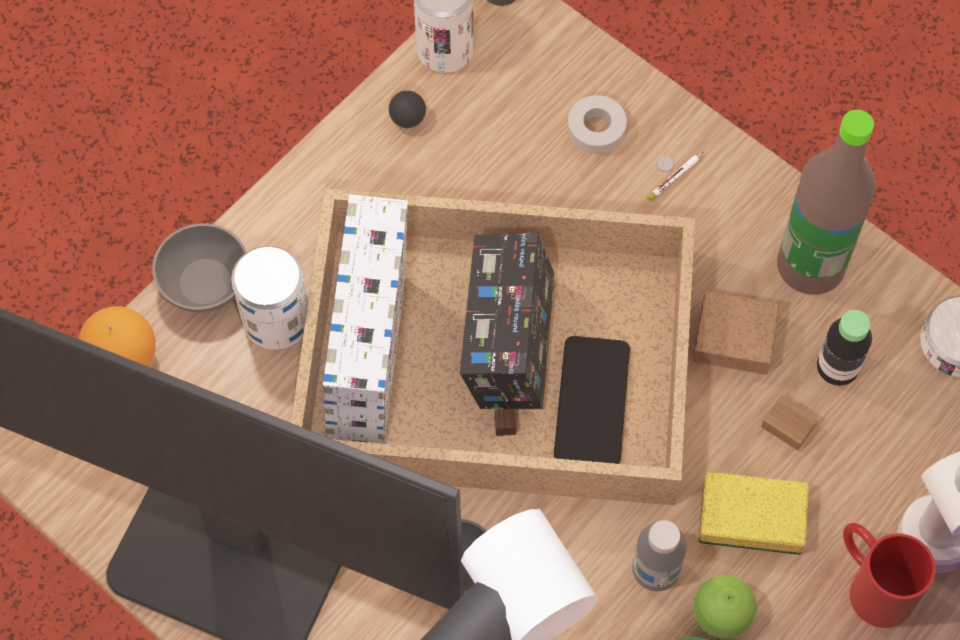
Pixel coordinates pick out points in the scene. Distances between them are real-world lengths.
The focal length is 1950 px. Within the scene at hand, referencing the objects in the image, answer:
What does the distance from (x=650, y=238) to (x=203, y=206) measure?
1022mm

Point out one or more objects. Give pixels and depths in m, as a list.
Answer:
- block (789, 422): 2.055 m
- cube (505, 422): 2.051 m

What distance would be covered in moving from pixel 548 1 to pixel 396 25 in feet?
2.655

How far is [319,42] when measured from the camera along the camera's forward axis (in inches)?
120.72

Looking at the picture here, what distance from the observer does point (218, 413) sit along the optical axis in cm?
160.9

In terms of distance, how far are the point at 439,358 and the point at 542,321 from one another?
0.123 meters

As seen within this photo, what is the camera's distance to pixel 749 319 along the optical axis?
6.867ft

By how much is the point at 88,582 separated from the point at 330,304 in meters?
0.775

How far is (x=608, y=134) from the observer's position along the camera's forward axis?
7.232ft

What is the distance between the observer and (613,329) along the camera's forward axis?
6.953ft

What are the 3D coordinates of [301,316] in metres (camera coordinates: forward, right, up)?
(2.074, -0.189, 0.004)

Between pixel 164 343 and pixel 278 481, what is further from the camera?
pixel 164 343

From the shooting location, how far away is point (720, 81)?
3033 mm

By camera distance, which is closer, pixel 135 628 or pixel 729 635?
pixel 729 635

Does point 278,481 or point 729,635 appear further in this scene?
point 729,635

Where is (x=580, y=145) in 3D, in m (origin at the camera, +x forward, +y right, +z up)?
(2.210, 0.114, 0.197)

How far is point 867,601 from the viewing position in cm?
193.9

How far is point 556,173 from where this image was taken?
220.5cm
